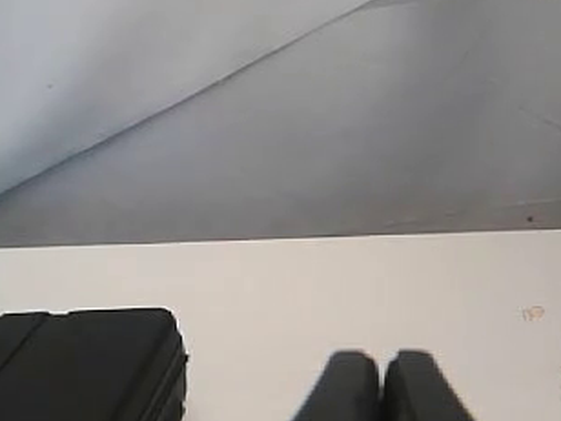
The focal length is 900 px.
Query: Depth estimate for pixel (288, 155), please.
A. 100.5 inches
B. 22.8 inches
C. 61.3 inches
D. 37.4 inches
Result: D.
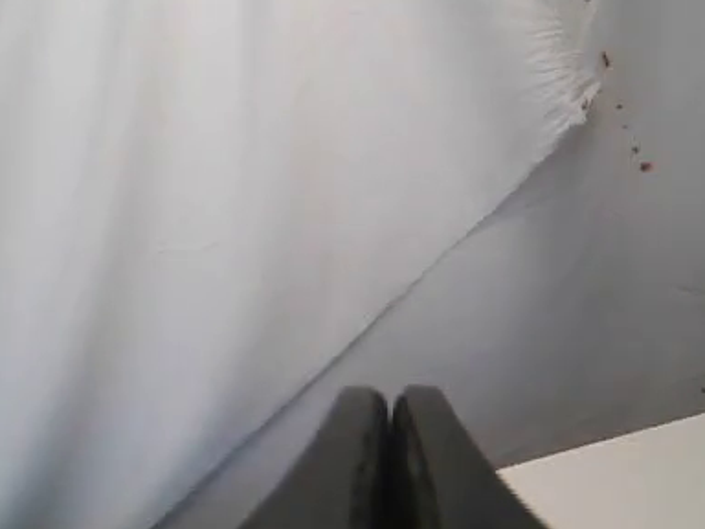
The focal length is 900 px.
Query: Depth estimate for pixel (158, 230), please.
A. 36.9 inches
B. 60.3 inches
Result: A.
